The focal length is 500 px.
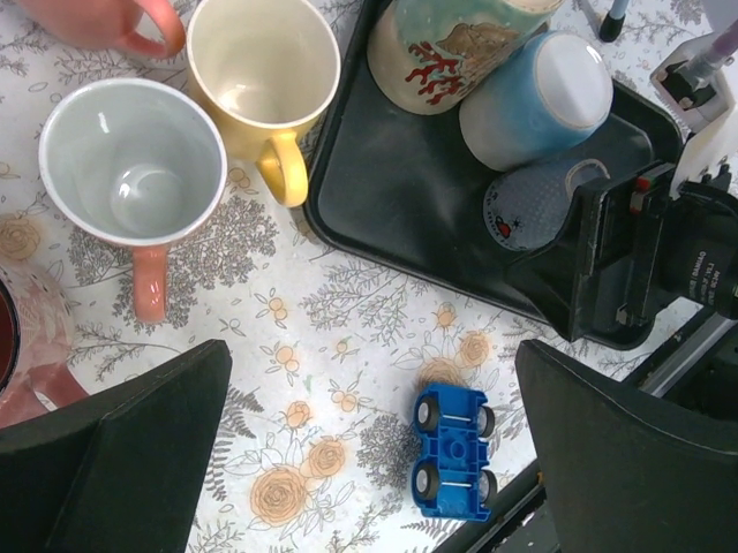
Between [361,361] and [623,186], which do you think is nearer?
[623,186]

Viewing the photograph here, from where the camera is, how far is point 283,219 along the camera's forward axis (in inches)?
14.33

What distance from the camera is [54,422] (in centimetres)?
8.4

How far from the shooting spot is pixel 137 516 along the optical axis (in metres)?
0.093

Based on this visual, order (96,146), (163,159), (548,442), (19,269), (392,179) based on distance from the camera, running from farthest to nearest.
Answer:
(392,179) → (163,159) → (96,146) → (19,269) → (548,442)

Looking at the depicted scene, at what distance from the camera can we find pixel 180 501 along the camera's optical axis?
0.112 m

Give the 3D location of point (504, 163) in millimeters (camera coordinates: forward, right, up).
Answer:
(409, 113, 94)

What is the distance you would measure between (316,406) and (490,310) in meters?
0.166

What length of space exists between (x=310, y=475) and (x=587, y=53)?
366 mm

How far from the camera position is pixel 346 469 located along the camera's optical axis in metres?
0.367

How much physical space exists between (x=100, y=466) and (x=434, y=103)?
359mm

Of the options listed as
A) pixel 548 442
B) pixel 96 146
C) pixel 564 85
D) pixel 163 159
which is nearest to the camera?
pixel 548 442

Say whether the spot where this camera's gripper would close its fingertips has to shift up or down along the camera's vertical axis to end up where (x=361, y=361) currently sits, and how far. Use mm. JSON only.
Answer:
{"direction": "down", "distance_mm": 44}

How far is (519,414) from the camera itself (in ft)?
1.384

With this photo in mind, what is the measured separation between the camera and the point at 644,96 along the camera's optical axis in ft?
1.628

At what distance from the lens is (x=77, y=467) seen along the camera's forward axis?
0.245 feet

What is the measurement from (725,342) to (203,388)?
1.843 ft

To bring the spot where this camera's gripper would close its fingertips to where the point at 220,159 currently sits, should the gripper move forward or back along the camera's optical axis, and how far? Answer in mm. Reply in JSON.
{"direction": "forward", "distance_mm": 103}

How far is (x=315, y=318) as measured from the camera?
367mm

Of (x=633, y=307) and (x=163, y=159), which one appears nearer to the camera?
(x=633, y=307)

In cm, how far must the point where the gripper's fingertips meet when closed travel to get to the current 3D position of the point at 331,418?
23.4

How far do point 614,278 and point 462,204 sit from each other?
0.159 metres

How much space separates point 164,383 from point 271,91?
29.6 centimetres

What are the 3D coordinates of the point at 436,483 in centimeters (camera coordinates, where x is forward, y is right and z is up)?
(34.1, 4.7, -14.4)

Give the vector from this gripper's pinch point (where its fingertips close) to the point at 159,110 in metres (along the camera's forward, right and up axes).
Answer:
(0.112, -0.111, 0.107)

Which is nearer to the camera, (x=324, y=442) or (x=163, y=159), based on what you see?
(x=163, y=159)

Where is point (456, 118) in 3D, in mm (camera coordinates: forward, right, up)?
(419, 74, 134)
